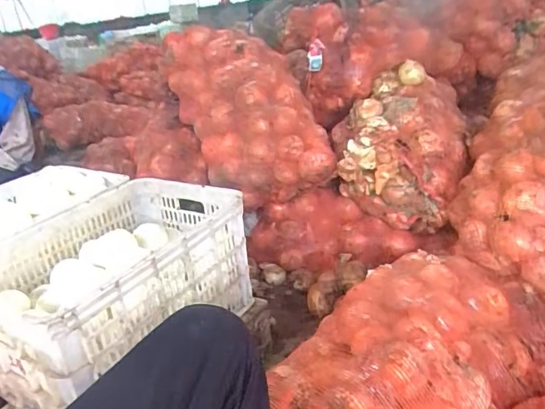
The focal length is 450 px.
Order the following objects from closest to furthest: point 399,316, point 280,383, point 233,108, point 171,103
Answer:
point 280,383 < point 399,316 < point 233,108 < point 171,103

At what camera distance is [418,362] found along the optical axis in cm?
68.3

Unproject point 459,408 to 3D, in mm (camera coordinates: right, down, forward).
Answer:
(272, 297, 662)

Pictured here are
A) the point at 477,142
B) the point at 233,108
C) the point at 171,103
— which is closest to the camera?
the point at 477,142

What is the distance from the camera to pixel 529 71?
1.10 m

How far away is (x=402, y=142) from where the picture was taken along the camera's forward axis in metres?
1.12

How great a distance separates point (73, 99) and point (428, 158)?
7.003 feet

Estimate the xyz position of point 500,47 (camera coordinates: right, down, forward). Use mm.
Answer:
(726, -499, 1477)

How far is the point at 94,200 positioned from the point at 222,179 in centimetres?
36.1

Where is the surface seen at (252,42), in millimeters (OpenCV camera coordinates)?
(-54, -433, 1213)

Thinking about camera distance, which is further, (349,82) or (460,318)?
(349,82)

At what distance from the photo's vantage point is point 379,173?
3.783 feet

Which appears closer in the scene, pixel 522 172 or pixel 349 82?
pixel 522 172

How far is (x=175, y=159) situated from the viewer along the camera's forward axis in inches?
52.42

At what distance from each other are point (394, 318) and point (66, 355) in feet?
1.80

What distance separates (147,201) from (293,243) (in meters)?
0.44

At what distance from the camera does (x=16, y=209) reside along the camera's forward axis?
110.2cm

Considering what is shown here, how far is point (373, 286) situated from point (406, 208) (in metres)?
0.34

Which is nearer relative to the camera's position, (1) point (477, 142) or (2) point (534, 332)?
(2) point (534, 332)

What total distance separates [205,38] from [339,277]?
0.74 metres

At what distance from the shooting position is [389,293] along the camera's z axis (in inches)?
35.18

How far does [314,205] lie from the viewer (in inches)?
52.20

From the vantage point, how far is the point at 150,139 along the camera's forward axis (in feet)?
4.57
